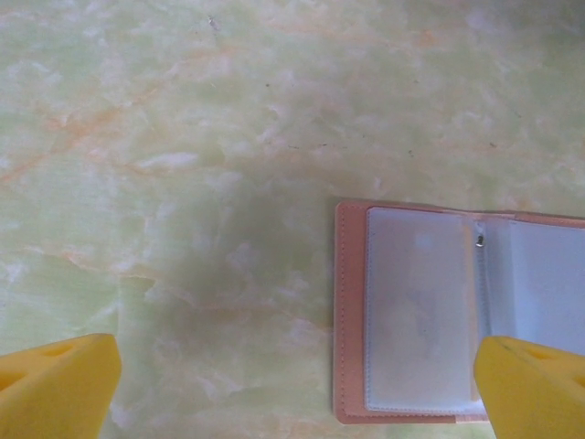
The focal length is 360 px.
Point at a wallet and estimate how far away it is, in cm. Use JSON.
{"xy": [433, 279], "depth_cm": 18.1}
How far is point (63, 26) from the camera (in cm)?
19.6
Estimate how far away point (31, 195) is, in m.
0.172
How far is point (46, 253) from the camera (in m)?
0.166
